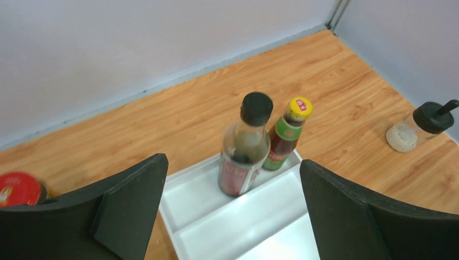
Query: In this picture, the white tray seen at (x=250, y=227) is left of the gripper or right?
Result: right
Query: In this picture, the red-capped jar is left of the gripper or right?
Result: left
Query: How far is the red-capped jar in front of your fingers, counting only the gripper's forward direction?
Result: approx. 4.1 centimetres
